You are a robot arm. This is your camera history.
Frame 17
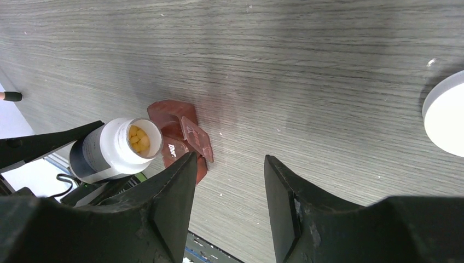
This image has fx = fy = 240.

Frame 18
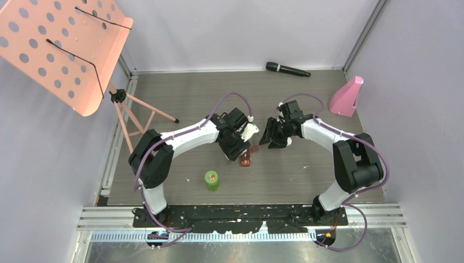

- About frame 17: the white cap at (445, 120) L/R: right
